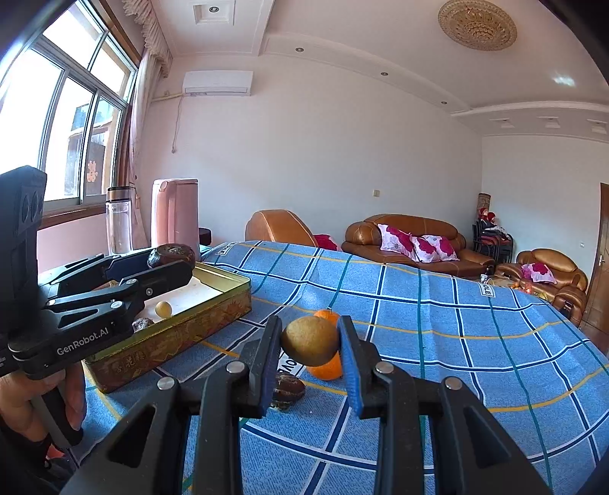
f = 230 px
(1) how wide the yellow-green fruit at (x=309, y=339) is?
Solution: 0.026m
(2) Do you think the small yellow fruit at (x=163, y=310) or the yellow-green fruit at (x=309, y=339) is closer to the camera?
Solution: The yellow-green fruit
(3) Q: distance between the yellow-green fruit at (x=309, y=339) and the small yellow fruit at (x=163, y=310)?
Solution: 0.293m
